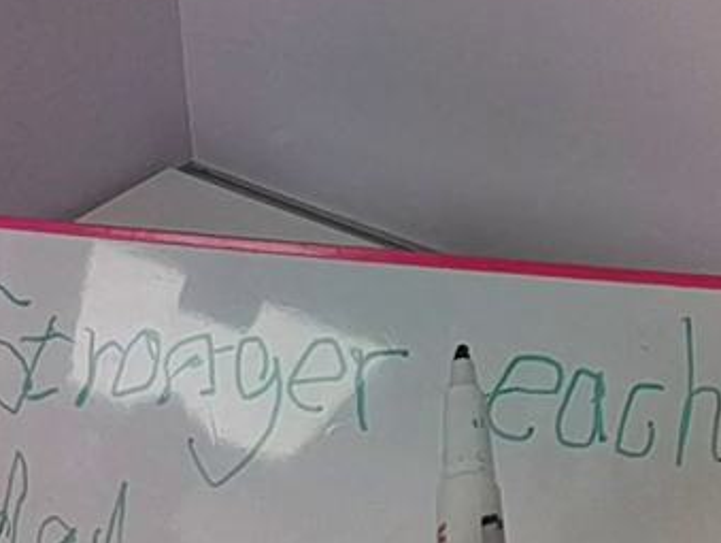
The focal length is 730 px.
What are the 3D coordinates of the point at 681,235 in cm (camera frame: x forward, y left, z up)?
(61.4, -28.8, 3.2)

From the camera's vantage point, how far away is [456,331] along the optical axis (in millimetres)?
280

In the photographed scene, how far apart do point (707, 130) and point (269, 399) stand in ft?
1.48

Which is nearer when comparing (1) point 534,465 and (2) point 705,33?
(1) point 534,465

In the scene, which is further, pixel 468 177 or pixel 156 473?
pixel 468 177

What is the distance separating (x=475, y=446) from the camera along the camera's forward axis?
0.360 ft

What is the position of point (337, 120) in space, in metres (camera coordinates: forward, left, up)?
(0.800, 0.027, 0.166)

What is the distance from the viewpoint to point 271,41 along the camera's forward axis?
0.80 meters

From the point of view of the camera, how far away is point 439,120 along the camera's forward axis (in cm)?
71.5

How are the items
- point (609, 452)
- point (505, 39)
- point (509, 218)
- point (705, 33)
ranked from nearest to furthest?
point (609, 452) < point (705, 33) < point (505, 39) < point (509, 218)

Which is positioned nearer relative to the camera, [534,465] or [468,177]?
[534,465]

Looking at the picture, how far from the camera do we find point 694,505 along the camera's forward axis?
10.52 inches

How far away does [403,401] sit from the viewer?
282 mm

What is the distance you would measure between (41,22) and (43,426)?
0.57 m

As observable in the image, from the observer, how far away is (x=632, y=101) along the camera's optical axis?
1.910 ft

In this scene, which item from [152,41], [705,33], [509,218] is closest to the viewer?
[705,33]

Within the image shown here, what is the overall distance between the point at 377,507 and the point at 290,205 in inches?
24.43

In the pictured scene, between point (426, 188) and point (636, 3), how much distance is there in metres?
0.30

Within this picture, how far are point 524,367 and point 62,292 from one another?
194 mm

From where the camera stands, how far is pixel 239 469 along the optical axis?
290mm

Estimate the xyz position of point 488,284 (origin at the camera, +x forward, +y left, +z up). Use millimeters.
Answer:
(280, -49, -5)

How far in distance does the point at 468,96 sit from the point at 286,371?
0.47 metres

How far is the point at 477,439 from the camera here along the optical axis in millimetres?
112
